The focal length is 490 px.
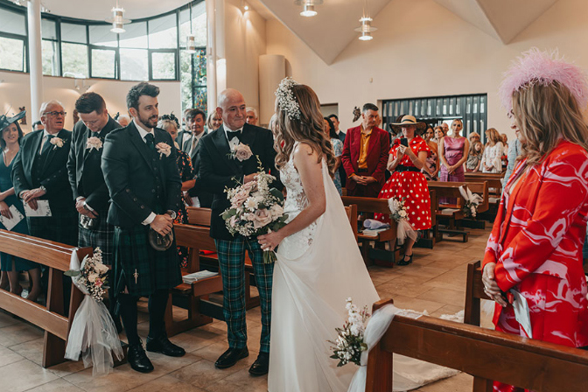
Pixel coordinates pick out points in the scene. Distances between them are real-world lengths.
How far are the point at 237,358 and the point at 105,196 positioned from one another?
4.34 feet

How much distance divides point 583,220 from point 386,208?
3.39 meters

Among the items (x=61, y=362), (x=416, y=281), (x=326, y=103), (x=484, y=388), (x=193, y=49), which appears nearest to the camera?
(x=484, y=388)

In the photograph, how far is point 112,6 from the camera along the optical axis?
45.4ft

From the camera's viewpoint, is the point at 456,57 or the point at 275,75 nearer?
the point at 456,57

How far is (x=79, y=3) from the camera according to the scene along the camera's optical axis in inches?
523

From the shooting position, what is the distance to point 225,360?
2919 mm

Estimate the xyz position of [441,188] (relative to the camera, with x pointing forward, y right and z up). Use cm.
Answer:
(667, 195, 11)

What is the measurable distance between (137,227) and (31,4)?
18.7 ft

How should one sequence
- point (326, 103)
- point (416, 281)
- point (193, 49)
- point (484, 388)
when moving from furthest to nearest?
1. point (326, 103)
2. point (193, 49)
3. point (416, 281)
4. point (484, 388)

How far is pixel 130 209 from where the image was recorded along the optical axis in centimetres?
276

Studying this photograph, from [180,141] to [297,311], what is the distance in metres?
4.01

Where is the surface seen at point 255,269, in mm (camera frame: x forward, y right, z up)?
(2792, -219, -417)

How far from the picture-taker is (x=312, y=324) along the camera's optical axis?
95.8 inches

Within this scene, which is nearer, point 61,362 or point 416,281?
point 61,362

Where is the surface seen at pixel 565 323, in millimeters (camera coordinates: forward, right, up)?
(1742, 911, -426)

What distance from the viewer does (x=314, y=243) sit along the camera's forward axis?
247 cm

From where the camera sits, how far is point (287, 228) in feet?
8.07

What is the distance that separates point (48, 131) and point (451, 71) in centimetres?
1131

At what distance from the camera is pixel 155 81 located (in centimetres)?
1526

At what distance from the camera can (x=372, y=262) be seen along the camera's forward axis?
5.55 meters

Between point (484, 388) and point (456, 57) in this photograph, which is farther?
point (456, 57)

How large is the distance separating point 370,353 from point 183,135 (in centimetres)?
482
